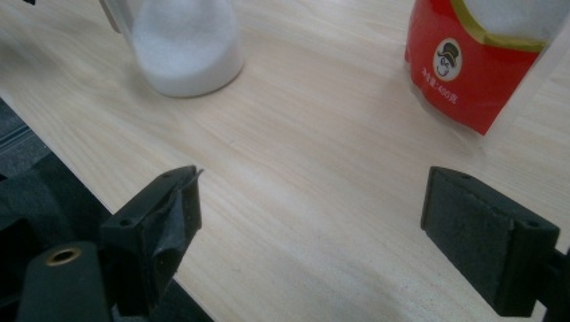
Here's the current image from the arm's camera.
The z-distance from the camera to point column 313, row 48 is 24.8cm.
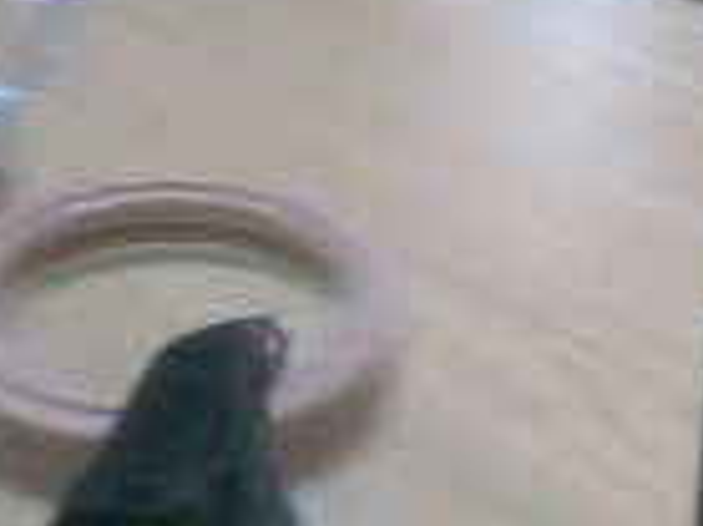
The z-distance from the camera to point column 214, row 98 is 48.2cm.
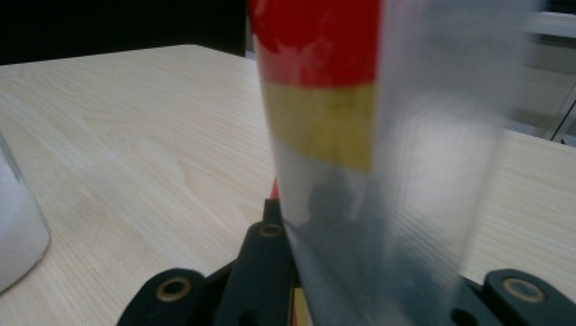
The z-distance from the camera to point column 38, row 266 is 16.8cm.
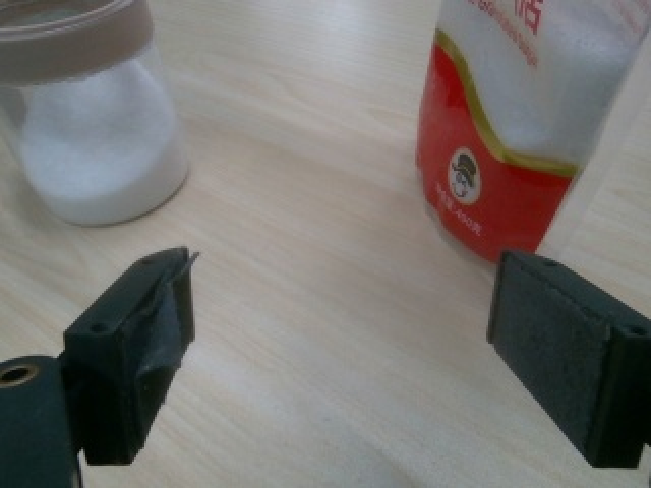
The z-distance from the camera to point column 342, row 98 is 30.2cm.
